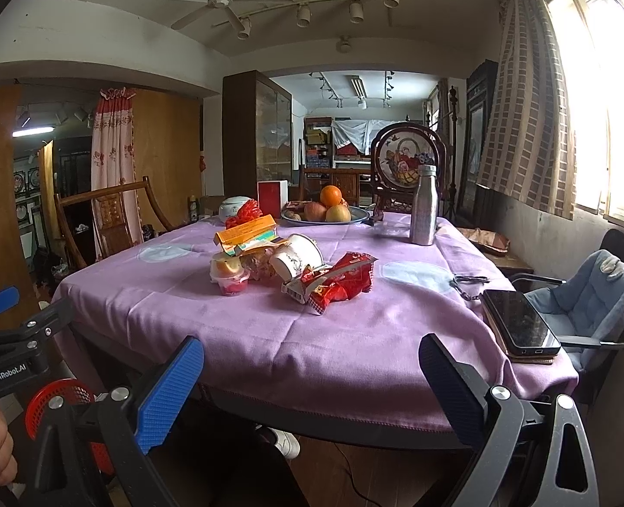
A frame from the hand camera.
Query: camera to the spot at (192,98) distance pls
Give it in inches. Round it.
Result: approx. 95 in
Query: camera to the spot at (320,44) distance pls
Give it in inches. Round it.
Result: approx. 87 in
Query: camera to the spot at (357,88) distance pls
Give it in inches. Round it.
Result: approx. 149 in
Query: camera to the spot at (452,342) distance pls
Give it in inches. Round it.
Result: approx. 11 in
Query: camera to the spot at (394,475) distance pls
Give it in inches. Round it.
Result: approx. 27 in
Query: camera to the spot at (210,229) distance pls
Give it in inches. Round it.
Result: approx. 32 in
